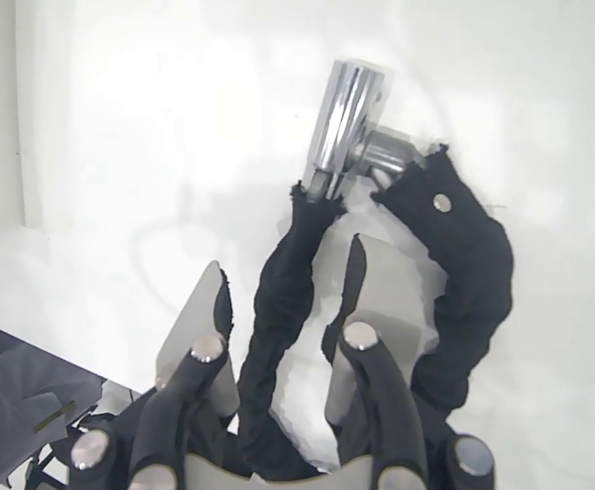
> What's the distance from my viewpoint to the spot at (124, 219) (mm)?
approximately 181 mm
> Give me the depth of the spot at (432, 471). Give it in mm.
approximately 66 mm
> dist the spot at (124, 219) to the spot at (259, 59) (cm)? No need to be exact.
approximately 11 cm
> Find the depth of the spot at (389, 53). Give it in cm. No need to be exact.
approximately 12 cm
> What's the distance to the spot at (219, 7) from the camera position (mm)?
approximately 124 mm
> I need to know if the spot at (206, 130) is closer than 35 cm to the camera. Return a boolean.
true
